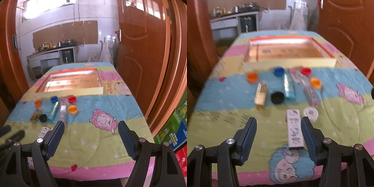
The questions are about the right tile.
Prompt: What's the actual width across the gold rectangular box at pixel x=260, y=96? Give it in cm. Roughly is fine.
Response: 2 centimetres.

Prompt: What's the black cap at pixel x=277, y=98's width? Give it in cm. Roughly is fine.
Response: 3 centimetres.

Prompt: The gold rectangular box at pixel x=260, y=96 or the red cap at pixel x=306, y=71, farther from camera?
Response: The red cap.

